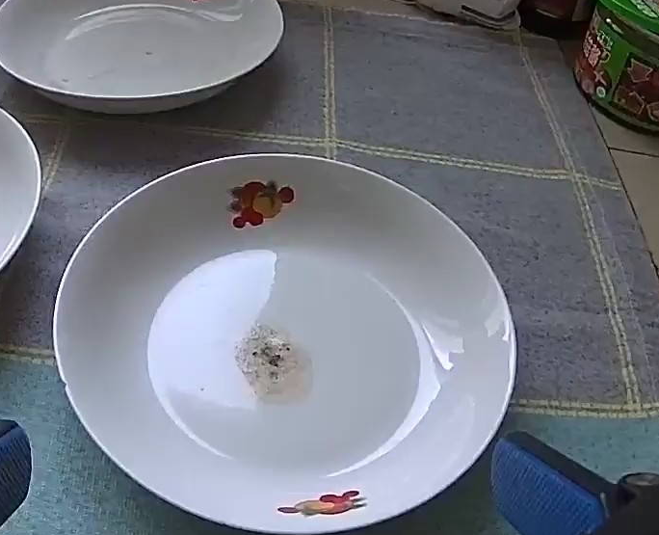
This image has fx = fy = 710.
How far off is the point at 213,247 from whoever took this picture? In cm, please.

~32.5 centimeters.

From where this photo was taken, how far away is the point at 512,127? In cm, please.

~43.4 centimeters.

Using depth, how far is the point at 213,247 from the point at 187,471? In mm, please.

~114 millimeters.

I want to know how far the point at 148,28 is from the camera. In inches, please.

~17.5 inches.

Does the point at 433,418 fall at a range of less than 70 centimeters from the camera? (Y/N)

Y.

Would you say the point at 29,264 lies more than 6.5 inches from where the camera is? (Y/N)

Y.

